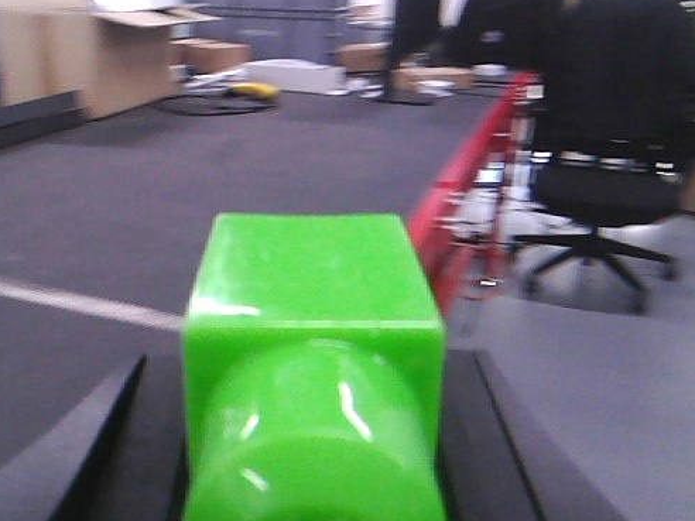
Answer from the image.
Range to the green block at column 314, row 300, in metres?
0.097
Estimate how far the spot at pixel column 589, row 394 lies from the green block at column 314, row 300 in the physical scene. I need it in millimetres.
2306
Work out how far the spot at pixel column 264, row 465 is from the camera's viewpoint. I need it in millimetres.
81
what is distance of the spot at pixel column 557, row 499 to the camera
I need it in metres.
0.082
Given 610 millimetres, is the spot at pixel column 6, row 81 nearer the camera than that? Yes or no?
no
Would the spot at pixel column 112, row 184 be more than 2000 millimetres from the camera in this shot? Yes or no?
no
